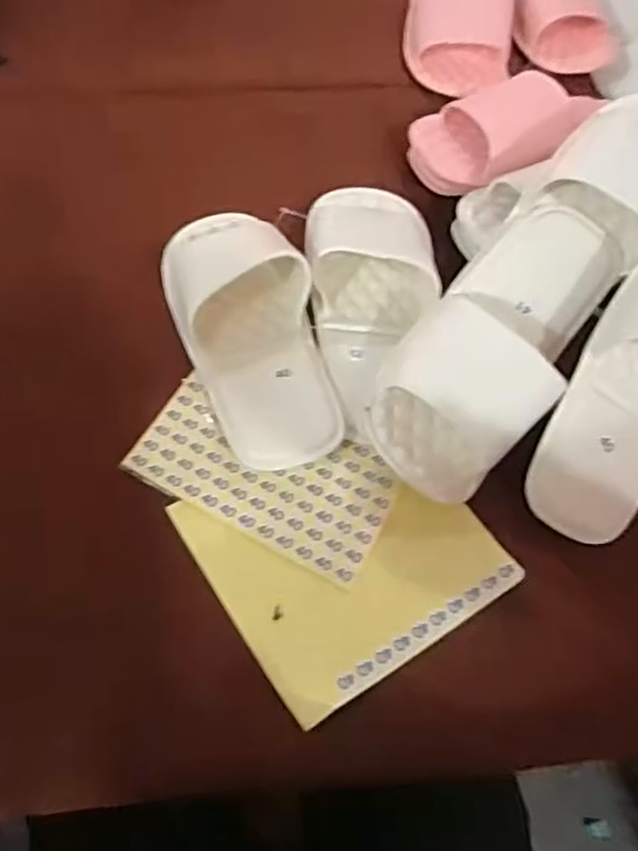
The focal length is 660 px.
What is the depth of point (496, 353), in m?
0.42
